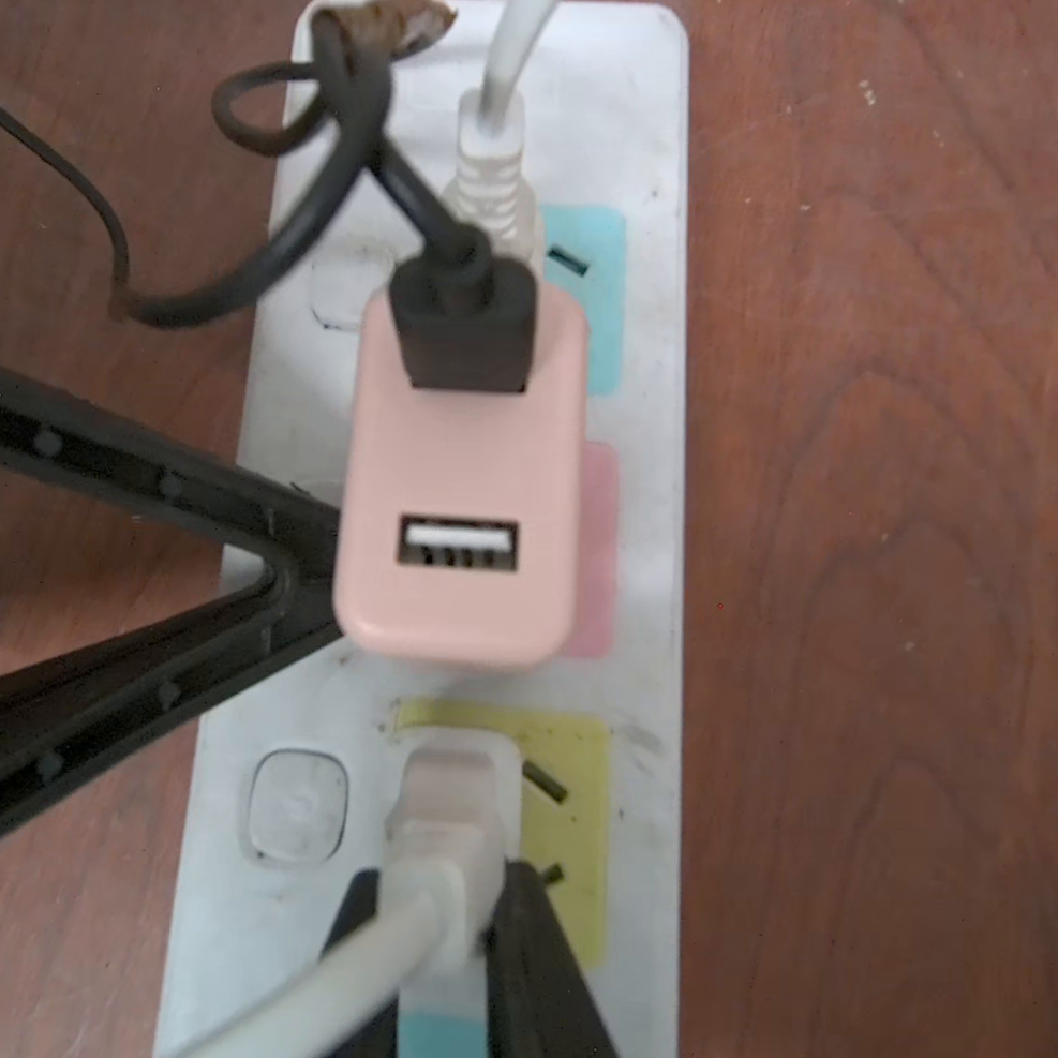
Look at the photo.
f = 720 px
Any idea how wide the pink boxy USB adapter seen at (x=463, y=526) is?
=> 2.4 cm
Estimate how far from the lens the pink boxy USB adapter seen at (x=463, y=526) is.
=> 7.5 cm
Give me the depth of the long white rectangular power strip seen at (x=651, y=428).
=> 12.5 cm
